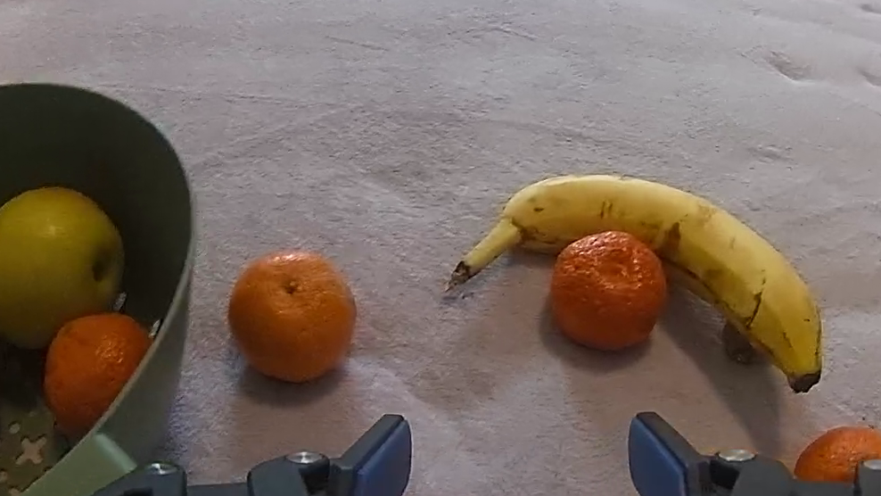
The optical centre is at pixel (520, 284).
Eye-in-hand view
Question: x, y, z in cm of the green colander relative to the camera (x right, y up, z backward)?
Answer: (-19.8, 4.9, -21.1)

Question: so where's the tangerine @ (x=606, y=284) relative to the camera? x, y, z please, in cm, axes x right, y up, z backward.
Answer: (3.3, -0.5, -25.1)

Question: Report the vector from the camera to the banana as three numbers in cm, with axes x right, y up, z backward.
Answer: (7.9, 0.6, -26.0)

